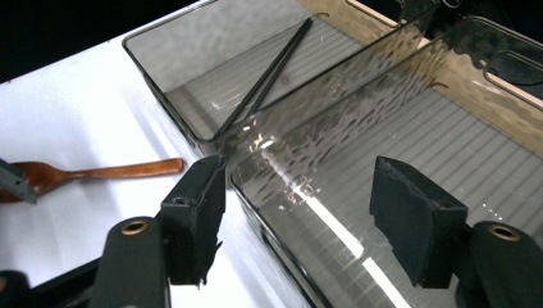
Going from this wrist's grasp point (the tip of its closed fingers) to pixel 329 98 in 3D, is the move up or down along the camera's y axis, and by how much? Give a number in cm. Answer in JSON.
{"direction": "up", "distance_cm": 5.6}

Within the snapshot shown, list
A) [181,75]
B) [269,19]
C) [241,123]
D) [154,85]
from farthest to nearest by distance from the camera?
[269,19] > [181,75] > [154,85] > [241,123]

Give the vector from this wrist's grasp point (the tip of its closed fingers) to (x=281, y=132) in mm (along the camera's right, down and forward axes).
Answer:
(-1, -24, 118)

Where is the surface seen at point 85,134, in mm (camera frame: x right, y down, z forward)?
(-199, -21, 296)

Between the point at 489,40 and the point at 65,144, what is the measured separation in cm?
42.1

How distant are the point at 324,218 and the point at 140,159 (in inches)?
7.27

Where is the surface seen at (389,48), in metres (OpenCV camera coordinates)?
(0.108, -0.097, 0.253)

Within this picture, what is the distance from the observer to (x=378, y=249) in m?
0.212

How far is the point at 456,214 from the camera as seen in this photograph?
66 millimetres

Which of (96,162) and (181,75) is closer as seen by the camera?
(96,162)

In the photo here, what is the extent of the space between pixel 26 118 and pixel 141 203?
0.632ft

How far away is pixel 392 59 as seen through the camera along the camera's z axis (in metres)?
0.274

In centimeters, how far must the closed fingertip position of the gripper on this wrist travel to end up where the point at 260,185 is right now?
10.2

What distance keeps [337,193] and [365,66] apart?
0.115 m

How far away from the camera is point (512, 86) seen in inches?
9.77

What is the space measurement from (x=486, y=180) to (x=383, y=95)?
0.373ft

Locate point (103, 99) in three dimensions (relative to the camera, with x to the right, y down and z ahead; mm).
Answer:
(-196, -64, 322)

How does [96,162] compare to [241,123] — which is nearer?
[241,123]

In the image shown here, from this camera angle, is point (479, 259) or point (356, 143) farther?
point (356, 143)

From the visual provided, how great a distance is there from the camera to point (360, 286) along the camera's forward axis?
20.0cm

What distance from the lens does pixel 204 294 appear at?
204mm

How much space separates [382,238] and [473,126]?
152 millimetres

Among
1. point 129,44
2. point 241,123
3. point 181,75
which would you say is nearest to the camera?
point 241,123

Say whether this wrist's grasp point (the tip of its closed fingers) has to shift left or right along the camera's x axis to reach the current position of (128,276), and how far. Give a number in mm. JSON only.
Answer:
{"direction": "left", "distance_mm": 35}

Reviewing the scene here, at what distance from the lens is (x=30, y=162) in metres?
0.264

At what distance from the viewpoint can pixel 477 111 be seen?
27.5 cm

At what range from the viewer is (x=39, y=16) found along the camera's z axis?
37.6cm
